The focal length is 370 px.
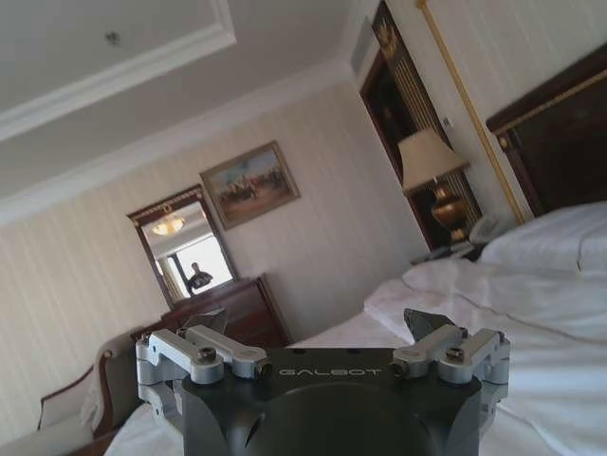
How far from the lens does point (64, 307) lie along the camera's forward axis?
136.97 inches

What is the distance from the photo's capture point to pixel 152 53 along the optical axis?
2569 mm

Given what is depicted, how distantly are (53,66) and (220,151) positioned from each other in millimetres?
1528

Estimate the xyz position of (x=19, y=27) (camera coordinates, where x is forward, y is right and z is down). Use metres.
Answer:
(1.945, -1.471, -1.076)

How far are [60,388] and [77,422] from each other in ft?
2.179

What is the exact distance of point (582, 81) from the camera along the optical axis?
1.301 m

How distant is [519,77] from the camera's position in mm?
1633

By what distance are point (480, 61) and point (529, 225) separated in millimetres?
868

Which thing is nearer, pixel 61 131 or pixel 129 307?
pixel 61 131

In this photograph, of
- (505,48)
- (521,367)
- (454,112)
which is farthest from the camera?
(454,112)

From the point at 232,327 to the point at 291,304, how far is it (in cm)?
68.0

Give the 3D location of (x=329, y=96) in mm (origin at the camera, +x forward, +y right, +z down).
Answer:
(3640, 302, -1324)

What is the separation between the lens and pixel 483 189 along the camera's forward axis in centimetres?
227.5

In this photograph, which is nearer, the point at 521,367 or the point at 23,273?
the point at 521,367

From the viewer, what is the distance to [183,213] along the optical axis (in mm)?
3517

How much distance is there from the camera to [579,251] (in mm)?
1124

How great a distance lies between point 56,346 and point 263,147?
270.3 centimetres

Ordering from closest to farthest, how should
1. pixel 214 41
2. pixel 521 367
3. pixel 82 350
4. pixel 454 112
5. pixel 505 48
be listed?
pixel 521 367
pixel 505 48
pixel 454 112
pixel 214 41
pixel 82 350

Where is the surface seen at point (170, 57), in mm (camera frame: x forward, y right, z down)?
(2607, -908, -1228)

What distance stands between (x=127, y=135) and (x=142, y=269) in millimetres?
1237

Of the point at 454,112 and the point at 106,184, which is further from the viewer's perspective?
the point at 106,184

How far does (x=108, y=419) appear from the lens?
273.7cm

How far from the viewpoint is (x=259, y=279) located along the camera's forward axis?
121.47 inches
